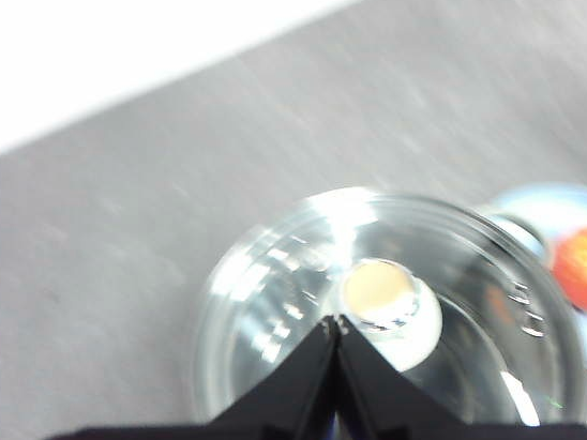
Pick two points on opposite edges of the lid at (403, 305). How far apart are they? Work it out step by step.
Physical size ≈ 23.6 cm
Opposite edges: (203, 301), (569, 309)
Size in pixels = √((569 − 203)² + (309 − 301)²) = 366 px
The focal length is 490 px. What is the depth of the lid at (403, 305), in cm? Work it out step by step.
Depth = focal length × physical size / size in pixels = 490 × 23.6 / 366 = 31.6 cm
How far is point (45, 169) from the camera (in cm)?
63.0
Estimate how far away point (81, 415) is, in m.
0.428
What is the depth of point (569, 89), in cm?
63.6
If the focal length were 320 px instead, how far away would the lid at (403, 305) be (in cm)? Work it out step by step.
Depth = focal length × physical size / size in pixels = 320 × 23.6 / 366 = 20.6 cm
